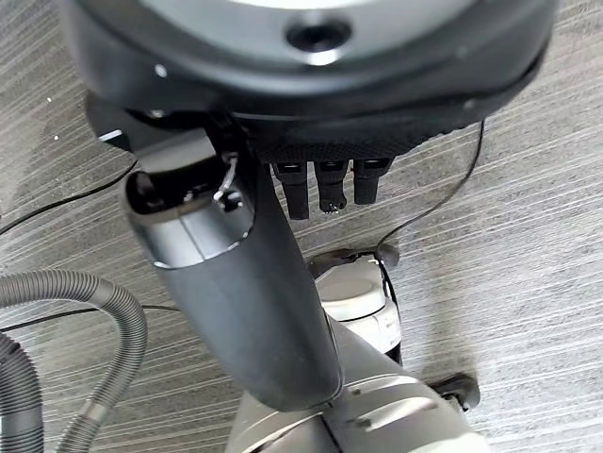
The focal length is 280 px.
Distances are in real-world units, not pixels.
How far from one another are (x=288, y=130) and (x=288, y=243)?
1.19 inches

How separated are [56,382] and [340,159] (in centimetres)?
124.8

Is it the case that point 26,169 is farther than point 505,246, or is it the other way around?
point 26,169

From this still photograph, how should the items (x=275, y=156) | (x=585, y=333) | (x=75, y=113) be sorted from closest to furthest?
(x=275, y=156) < (x=585, y=333) < (x=75, y=113)

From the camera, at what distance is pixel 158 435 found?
0.817m

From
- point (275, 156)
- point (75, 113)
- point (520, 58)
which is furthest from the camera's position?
point (75, 113)

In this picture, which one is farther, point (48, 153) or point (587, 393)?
point (48, 153)

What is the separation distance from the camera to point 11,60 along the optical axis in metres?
0.745

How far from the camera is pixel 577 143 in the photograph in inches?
20.34

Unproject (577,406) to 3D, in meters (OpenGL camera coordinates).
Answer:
(0.551, -0.336, -0.558)

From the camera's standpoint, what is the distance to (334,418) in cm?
13.9

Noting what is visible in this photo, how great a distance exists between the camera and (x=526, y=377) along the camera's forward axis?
578mm

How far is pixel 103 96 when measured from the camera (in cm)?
4.8

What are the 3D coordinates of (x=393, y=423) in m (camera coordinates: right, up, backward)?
(0.043, -0.086, -0.132)

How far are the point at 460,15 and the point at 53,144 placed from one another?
0.997 m

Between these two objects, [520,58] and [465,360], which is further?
[465,360]

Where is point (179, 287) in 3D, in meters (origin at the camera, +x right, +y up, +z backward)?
(-0.028, -0.012, -0.067)

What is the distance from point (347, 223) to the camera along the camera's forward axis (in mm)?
618

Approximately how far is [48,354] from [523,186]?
135.4 cm

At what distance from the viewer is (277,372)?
88mm

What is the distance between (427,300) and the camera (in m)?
0.604

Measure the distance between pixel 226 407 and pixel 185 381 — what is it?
5.18 inches

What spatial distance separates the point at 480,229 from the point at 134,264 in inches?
32.49
